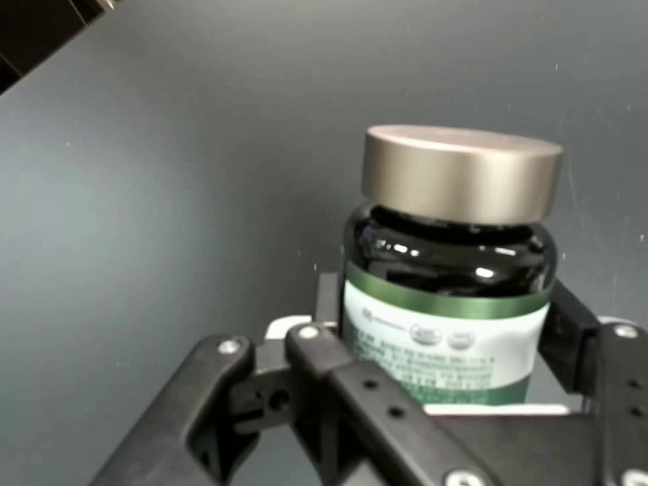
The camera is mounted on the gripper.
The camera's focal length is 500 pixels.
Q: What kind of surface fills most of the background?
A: A smooth, dark grey surface
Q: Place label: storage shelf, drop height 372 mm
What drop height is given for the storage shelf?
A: The drop height given for the storage shelf is 372 mm.
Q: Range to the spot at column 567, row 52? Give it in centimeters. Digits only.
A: 34.6
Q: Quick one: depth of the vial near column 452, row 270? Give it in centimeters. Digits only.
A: 12.4
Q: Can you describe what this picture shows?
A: A black robotic gripper is holding a dark, shiny bottle with a metallic-looking lid above a plain surface.
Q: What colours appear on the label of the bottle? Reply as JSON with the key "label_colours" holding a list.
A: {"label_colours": ["green", "white"]}
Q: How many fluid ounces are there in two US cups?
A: 16 fluid ounces
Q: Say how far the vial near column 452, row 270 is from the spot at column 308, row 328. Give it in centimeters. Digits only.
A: 3.9
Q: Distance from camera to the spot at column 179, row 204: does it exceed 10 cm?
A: Yes
